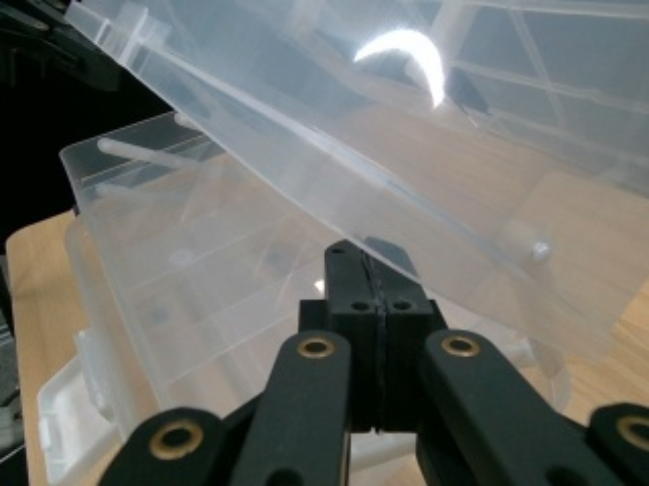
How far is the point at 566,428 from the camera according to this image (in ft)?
0.169

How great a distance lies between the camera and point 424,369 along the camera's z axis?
0.069m

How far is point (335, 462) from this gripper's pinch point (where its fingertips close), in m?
0.067

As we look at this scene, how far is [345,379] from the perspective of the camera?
0.203ft

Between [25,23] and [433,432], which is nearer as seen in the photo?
[433,432]

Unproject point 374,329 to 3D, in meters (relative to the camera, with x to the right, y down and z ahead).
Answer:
(0.009, 0.015, 0.079)

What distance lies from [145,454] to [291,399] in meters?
0.018

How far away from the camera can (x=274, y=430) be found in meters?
0.052

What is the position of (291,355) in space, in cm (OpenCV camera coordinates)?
(-0.5, 1.7, 6.7)

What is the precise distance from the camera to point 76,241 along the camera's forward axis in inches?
13.02

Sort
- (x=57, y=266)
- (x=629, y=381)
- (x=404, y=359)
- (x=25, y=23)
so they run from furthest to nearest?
(x=57, y=266) → (x=629, y=381) → (x=25, y=23) → (x=404, y=359)

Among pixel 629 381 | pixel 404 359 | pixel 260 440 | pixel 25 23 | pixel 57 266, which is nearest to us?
pixel 260 440

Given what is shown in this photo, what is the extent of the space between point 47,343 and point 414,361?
410 mm

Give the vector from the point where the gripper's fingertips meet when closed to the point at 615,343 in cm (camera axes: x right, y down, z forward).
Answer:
(20.7, 6.8, 21.3)

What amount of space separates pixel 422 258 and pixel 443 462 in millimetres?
39

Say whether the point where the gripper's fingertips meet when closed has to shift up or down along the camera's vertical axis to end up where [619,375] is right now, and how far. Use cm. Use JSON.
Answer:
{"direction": "down", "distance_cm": 8.6}

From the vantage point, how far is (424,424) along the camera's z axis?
73mm

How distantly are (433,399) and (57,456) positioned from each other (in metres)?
0.243

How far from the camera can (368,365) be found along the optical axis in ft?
0.259

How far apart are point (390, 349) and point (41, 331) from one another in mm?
424

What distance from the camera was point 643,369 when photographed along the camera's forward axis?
1.006 feet

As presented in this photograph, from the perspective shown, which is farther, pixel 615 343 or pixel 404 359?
pixel 615 343

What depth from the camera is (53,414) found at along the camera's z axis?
0.250 m

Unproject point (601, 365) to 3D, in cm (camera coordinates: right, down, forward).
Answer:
(19.8, 8.8, 31.2)

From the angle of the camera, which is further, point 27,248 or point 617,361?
point 27,248

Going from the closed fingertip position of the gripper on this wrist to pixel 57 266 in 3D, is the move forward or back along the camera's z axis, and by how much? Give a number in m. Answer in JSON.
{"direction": "forward", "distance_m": 0.359}

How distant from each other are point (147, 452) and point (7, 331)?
155.6cm
